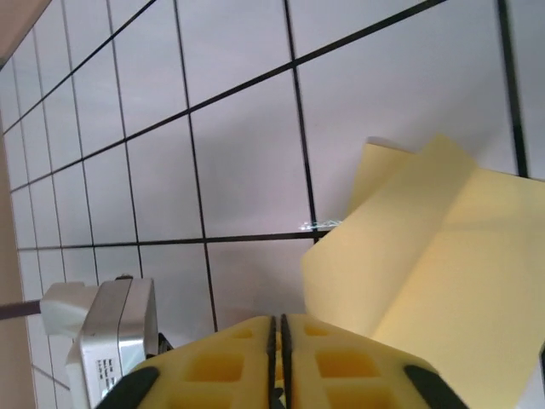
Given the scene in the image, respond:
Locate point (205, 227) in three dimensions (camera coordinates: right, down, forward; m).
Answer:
(-0.051, 0.014, 0.256)

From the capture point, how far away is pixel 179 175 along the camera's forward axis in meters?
0.271

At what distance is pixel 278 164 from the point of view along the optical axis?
0.208 meters

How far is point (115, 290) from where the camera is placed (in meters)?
0.152

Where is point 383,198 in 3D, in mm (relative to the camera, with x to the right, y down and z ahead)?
(55, -5, 166)

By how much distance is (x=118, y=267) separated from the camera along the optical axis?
0.349 metres

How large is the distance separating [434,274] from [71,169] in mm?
415

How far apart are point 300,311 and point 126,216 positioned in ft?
0.689

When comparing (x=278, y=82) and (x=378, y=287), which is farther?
(x=278, y=82)

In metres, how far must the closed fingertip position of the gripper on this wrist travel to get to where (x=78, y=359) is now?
0.091

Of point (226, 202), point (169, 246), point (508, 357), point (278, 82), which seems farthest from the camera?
point (169, 246)

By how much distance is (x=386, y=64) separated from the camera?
162mm

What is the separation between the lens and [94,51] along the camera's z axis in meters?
0.347

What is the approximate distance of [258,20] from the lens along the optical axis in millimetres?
209

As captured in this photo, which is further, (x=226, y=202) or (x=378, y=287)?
(x=226, y=202)

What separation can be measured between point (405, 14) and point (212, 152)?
0.147 metres

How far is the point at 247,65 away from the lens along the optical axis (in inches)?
8.55

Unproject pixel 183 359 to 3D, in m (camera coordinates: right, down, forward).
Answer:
(-0.017, 0.030, 0.066)

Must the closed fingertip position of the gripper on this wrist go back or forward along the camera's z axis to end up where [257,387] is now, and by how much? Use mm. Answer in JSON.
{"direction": "back", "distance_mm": 36}

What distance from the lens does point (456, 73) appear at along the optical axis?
144 mm

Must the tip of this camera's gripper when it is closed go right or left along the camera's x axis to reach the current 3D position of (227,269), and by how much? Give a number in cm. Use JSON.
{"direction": "left", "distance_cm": 3.4}

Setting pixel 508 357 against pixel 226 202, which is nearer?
pixel 508 357

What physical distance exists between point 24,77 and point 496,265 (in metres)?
0.610

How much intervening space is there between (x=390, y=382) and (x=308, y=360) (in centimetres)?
1.5

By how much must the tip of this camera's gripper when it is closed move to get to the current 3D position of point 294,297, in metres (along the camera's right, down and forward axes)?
(0.012, 0.021, 0.116)

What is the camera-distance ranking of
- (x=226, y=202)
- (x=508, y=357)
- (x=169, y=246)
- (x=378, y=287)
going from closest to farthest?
(x=508, y=357) → (x=378, y=287) → (x=226, y=202) → (x=169, y=246)

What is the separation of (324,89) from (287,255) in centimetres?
10.0
